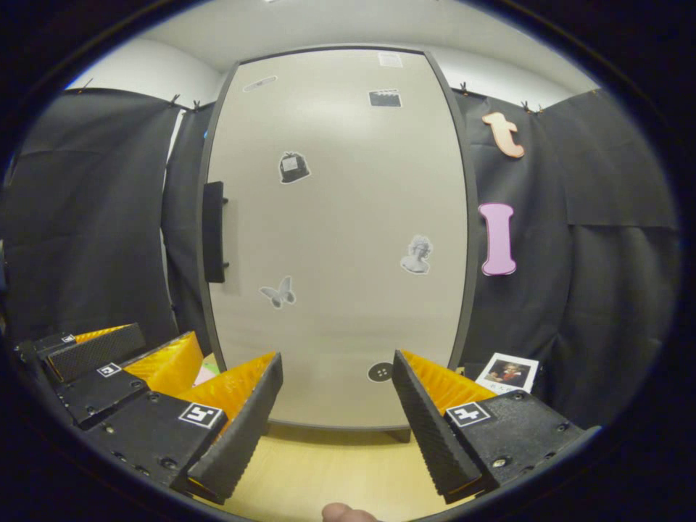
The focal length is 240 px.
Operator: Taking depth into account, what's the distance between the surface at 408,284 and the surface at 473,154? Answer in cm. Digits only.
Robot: 83.2
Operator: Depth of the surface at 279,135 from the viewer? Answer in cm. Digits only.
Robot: 27.5
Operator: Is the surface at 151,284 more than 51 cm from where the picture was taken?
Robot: Yes
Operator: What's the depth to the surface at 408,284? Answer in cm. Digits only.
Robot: 29.3
